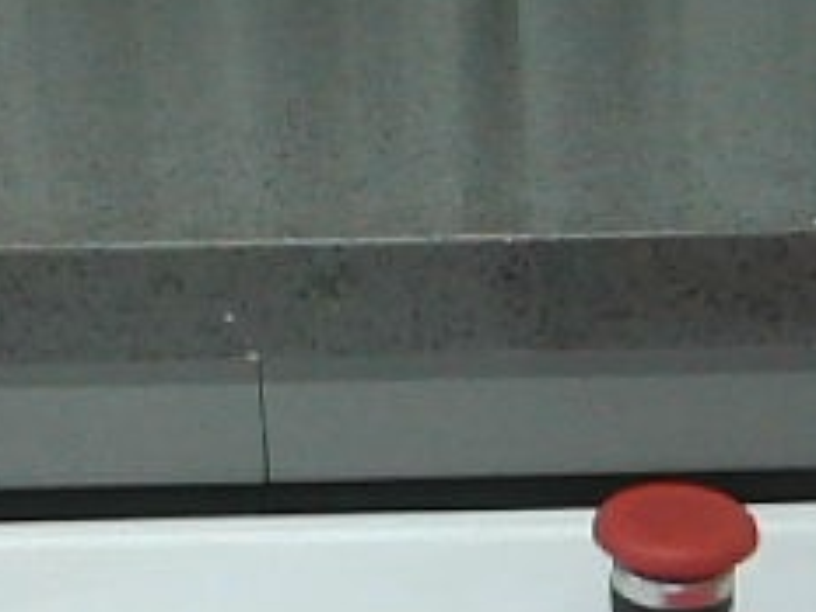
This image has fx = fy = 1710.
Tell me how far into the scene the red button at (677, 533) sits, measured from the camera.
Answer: 0.391 m
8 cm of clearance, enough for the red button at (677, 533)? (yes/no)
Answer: Yes
